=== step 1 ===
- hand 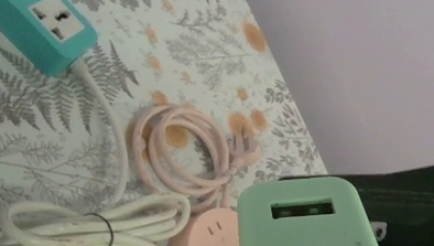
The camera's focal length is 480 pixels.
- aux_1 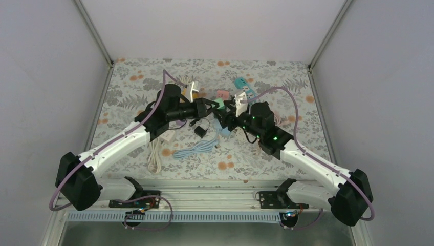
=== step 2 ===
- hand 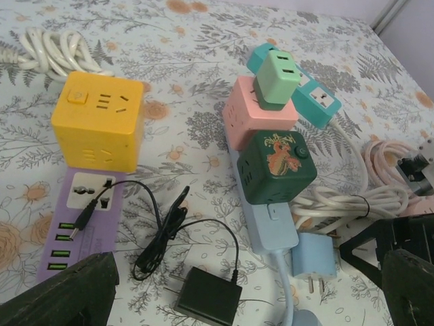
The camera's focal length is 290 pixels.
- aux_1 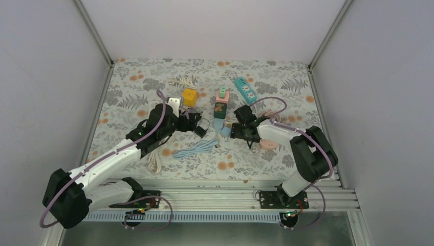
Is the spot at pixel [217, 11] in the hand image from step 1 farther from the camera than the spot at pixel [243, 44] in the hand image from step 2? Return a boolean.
True

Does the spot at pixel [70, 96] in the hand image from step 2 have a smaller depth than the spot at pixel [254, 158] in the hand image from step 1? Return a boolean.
True

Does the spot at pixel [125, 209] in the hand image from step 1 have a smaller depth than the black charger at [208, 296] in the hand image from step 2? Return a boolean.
False

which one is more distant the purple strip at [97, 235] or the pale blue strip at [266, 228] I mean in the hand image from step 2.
The pale blue strip.

